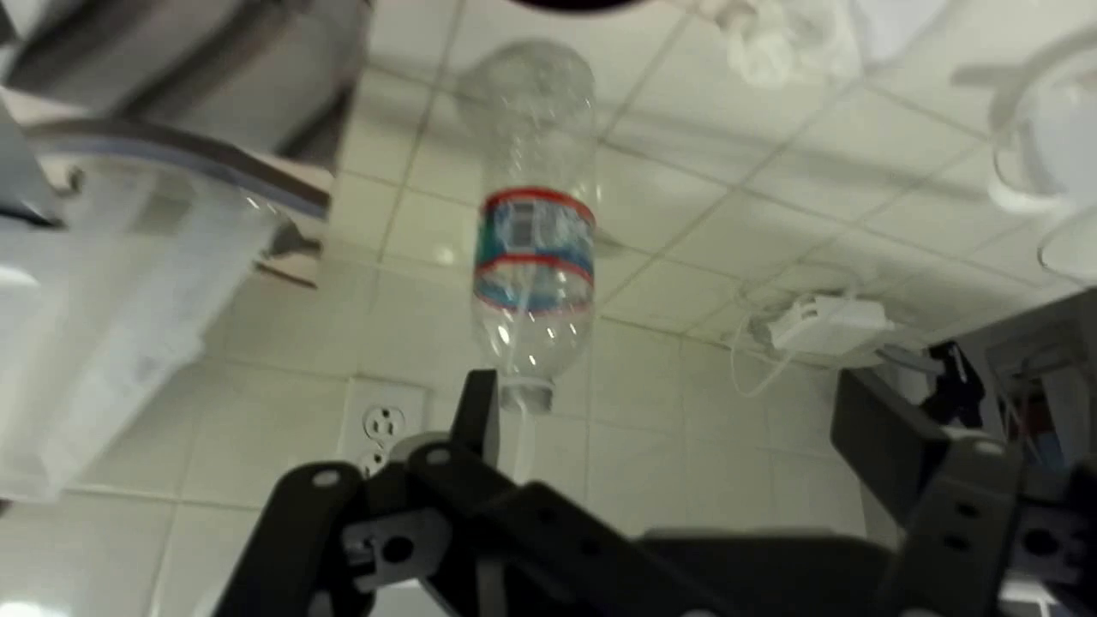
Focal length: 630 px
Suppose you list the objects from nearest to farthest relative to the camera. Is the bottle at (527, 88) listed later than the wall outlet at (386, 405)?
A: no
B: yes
A

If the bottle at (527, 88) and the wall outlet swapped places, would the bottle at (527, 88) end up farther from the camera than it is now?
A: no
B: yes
B

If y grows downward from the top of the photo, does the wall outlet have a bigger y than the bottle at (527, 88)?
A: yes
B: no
A

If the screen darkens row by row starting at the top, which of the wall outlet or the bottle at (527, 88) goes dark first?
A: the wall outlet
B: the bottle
B

